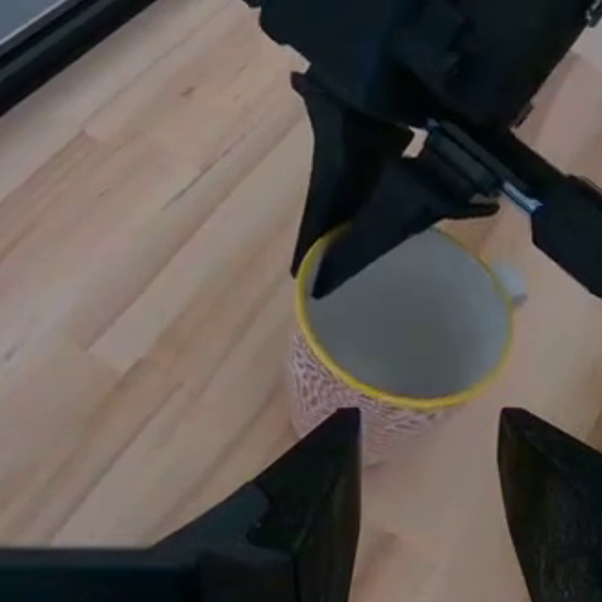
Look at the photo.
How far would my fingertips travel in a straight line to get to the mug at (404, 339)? about 13.3 cm
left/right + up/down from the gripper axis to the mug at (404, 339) 0.3 cm to the left, then 2.8 cm down
